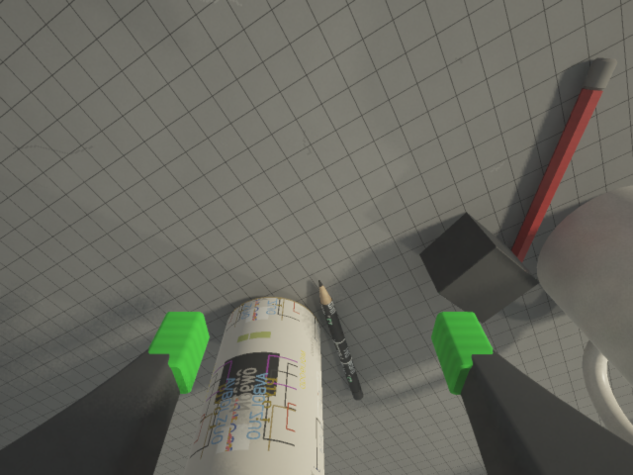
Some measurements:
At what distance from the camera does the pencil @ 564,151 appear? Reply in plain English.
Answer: In camera coordinates, the pencil @ 564,151 has a depth of 5.4 inches.
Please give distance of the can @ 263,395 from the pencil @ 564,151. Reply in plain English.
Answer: Taking depth into account, the can @ 263,395 and the pencil @ 564,151 are 6.1 inches apart.
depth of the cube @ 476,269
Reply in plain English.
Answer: The cube @ 476,269 lies at roughly 5.5 inches from the camera.
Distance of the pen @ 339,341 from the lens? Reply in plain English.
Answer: Along the camera's viewing axis, the pen @ 339,341 is 7.6 inches out.
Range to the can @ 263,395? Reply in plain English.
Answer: In this image, the depth of the can @ 263,395 is roughly 5.1 inches.
